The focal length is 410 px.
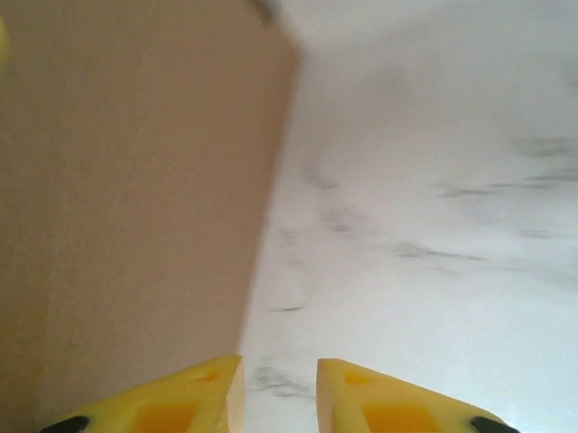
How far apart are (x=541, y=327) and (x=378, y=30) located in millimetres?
127

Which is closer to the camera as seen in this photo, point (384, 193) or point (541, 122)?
point (541, 122)

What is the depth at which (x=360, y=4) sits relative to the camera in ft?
0.553

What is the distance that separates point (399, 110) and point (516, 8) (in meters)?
0.050

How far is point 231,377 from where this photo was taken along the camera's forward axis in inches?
3.09

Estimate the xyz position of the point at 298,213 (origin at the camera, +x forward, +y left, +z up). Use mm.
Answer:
(188, -4, 1)

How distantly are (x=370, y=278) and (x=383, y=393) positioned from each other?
10.3cm

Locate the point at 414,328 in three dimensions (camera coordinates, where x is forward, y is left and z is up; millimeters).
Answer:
(166, -51, -45)

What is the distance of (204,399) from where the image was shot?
0.229 ft

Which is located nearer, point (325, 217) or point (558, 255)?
point (558, 255)

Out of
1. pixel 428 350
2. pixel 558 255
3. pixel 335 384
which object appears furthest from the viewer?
pixel 428 350

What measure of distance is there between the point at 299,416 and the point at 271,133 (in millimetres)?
133

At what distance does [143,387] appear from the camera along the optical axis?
0.073 m

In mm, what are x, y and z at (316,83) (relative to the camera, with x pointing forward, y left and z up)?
(180, -12, 58)

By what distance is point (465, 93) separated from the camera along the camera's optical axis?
15.2cm

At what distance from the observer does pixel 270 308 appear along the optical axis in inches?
7.82

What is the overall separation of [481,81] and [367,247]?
76mm

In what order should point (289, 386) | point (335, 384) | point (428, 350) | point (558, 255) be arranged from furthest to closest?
point (289, 386), point (428, 350), point (558, 255), point (335, 384)

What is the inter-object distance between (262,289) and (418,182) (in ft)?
0.292

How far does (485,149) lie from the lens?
15.0 cm

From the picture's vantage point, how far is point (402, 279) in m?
0.167

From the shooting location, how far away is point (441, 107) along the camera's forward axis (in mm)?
156

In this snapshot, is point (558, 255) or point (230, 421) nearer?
point (230, 421)
